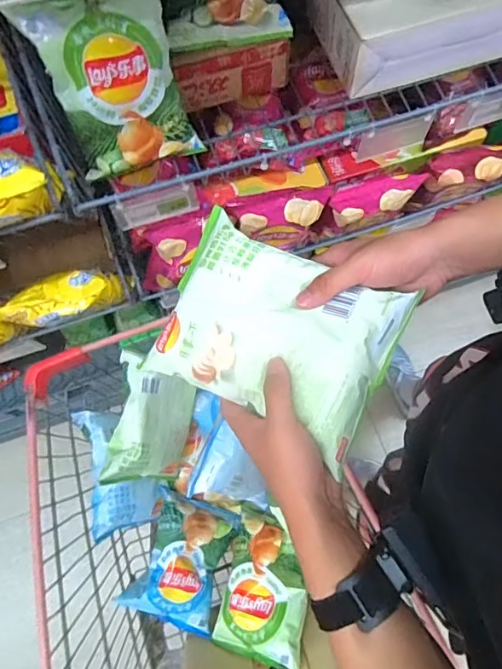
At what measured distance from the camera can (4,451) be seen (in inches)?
53.63

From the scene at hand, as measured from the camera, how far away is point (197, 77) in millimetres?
652

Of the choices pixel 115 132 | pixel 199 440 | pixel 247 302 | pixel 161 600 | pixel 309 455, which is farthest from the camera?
pixel 199 440

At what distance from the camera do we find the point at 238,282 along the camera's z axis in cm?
40.9

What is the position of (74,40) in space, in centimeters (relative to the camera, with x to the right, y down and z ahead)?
(-19.0, -31.8, 53.5)

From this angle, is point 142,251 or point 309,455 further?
point 142,251

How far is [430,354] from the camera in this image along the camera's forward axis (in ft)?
4.18

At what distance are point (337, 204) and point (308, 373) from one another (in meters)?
0.47

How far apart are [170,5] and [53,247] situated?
0.45 m

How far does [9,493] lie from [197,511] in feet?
2.57

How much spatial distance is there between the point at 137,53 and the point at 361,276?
38.8cm

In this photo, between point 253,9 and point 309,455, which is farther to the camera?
point 253,9

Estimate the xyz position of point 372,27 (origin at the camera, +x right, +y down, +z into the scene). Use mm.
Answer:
(156, -392, 606)

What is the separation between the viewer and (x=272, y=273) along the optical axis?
1.343 ft

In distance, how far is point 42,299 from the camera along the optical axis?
0.75 meters

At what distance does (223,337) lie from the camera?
0.40 m

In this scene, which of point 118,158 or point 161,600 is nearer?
point 118,158

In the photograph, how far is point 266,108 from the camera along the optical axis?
2.600 feet

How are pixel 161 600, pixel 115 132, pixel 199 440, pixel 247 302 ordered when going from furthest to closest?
pixel 199 440
pixel 161 600
pixel 115 132
pixel 247 302

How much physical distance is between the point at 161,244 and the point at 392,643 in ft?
1.98

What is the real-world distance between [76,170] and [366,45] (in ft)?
1.33

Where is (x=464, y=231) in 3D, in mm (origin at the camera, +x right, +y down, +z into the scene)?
(167, -81, 365)

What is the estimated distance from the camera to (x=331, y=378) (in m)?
0.37
